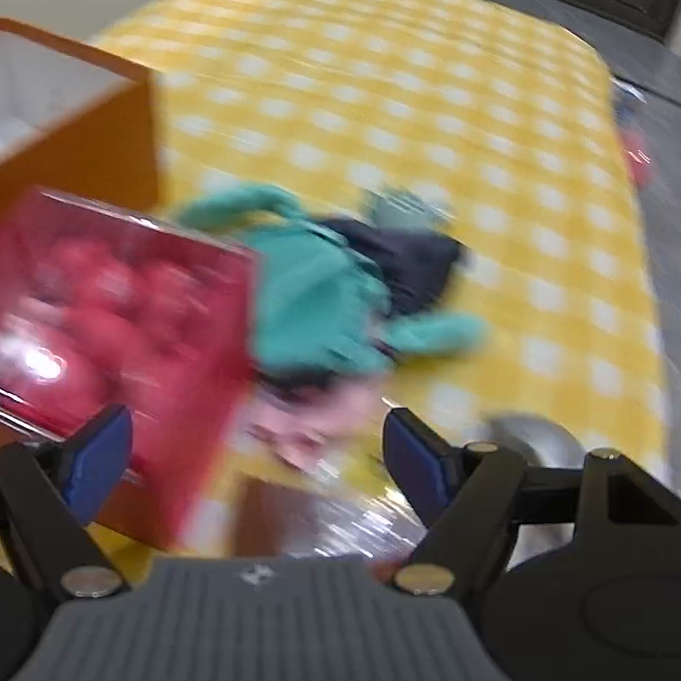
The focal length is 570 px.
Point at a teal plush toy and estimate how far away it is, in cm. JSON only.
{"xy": [320, 297], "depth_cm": 32.5}
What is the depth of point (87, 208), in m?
0.27
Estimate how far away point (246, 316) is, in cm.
26.6
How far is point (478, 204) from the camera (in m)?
0.45
